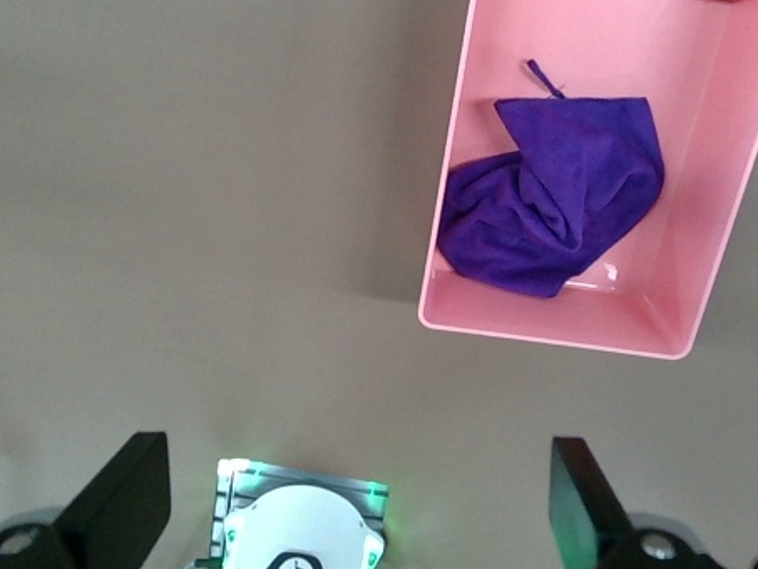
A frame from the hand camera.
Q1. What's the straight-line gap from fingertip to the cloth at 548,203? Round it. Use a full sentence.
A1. Right now, the cloth at 548,203 is 0.42m from the gripper tips.

